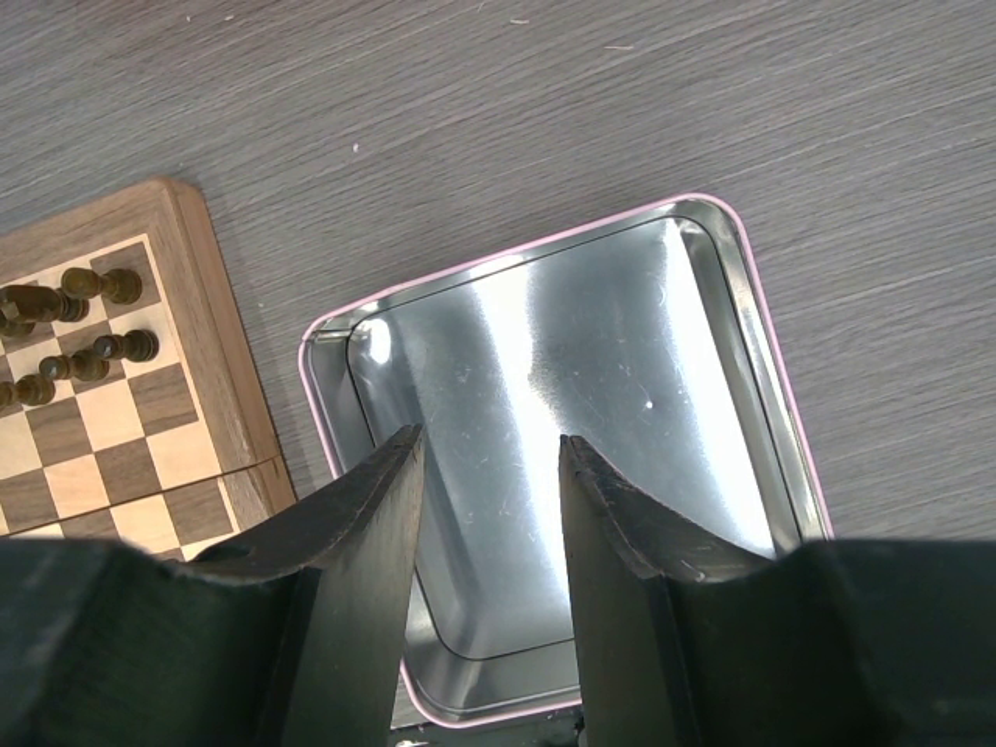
how much further forward from the fingertips to the shiny silver rectangular metal tray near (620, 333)
(A) 2.2 inches
(B) 1.5 inches
(C) 3.1 inches
(D) 4.4 inches
(D) 4.4 inches
left/right distance from the fingertips to the shiny silver rectangular metal tray
(A) 2.3 inches left
(B) 2.3 inches right
(B) 2.3 inches right
Left/right offset of the dark brown chessmen near (119, 287) with respect to the end effector?
(A) 6.8 inches right
(B) 6.8 inches left
(B) 6.8 inches left
Can you see if the small dark brown wooden pawn near (84, 366) is left of the fingertips?
(A) Yes
(B) No
(A) Yes
